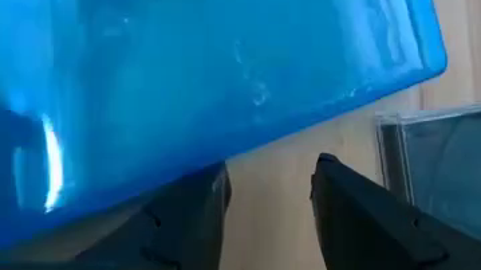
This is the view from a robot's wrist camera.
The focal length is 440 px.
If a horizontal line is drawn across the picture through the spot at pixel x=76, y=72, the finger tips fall below it.
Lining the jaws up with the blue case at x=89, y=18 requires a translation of 43 mm left and 38 mm up.
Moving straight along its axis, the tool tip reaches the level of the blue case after 7 mm.
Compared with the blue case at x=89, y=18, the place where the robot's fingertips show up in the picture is lower.
